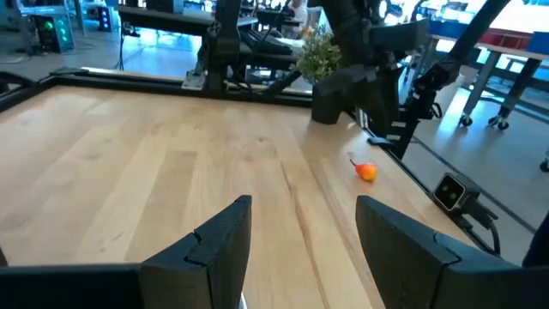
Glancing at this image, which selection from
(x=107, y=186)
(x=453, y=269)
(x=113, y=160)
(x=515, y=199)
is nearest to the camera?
(x=453, y=269)

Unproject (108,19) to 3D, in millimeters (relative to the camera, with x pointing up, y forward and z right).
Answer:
(2710, 5397, -3304)

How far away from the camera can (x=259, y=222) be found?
339 millimetres

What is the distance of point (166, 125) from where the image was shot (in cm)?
53.5

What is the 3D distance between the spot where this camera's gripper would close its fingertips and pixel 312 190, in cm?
31.0

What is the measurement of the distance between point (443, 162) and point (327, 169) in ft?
8.734

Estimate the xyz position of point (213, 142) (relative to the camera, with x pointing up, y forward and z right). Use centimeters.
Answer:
(2.8, 50.6, -11.6)

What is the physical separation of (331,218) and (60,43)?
517.3 centimetres

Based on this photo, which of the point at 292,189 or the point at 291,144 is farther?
the point at 291,144

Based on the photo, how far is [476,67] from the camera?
12.426ft

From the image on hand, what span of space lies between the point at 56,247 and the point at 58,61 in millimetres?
4409

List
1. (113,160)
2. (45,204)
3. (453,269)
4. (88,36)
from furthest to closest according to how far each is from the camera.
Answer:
(88,36) → (113,160) → (45,204) → (453,269)

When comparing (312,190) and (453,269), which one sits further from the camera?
(312,190)

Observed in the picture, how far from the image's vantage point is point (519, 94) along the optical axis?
3.397 metres

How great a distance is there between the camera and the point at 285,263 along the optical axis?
29.1cm

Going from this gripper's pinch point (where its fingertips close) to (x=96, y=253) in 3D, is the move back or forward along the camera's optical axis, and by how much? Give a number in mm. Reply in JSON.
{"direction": "forward", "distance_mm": 158}

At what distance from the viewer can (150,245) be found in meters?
0.285

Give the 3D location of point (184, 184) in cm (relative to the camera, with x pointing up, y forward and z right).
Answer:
(-3.8, 38.3, -12.8)

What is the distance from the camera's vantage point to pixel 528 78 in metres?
3.286

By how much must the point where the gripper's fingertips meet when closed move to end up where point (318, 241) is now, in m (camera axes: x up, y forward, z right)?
(-0.080, 0.216, 0.039)

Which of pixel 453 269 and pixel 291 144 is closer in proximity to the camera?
pixel 453 269

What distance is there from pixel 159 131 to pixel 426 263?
0.516m

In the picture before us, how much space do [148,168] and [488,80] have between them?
4297 millimetres

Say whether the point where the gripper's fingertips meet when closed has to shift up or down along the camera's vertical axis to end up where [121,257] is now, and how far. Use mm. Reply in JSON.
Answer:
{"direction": "down", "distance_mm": 78}

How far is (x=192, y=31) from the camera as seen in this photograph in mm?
1073

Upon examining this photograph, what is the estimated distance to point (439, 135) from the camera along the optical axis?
10.870ft

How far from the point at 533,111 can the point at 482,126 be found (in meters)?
0.638
